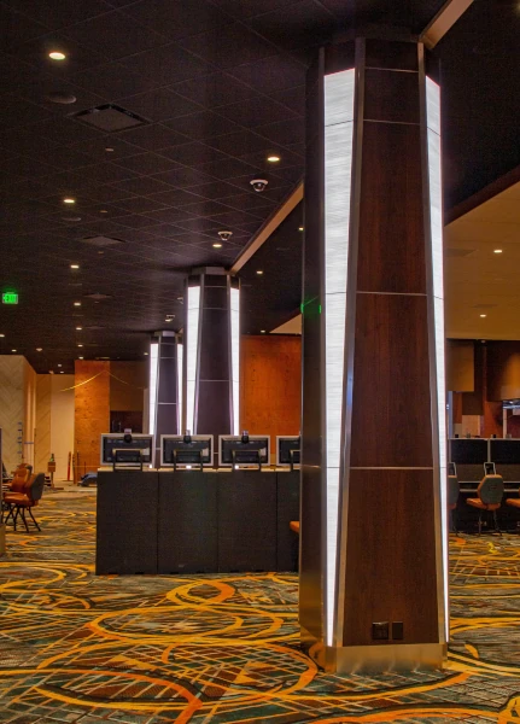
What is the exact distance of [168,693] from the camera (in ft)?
14.4

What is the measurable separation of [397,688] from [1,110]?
17.9ft

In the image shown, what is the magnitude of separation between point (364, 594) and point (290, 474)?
3.81 metres

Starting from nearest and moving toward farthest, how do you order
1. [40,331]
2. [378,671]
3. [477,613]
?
[378,671] < [477,613] < [40,331]

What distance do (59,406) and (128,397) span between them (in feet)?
15.3

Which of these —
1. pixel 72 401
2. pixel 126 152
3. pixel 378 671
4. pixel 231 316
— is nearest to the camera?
pixel 378 671

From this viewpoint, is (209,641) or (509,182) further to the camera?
(509,182)

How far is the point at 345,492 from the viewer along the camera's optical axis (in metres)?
4.98

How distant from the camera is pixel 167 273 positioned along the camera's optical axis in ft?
44.7

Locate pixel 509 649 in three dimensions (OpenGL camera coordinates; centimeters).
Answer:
(163, -188, -534)

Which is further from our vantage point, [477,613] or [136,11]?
[477,613]

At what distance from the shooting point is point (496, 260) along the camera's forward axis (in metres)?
11.9

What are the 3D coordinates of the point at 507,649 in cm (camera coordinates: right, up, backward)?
(162, -188, -534)

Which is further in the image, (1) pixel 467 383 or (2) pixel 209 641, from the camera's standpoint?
(1) pixel 467 383

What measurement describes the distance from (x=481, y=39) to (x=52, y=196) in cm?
538

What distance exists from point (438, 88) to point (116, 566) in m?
5.60

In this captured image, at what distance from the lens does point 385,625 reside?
496 cm

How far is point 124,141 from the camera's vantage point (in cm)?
766

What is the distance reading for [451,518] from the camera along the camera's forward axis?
1273 centimetres

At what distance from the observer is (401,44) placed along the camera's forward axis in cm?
532

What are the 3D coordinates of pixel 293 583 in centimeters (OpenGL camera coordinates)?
(33, -213, -788)

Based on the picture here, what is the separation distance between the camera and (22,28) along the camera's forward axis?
5555 millimetres

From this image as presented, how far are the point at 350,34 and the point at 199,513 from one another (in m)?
5.05
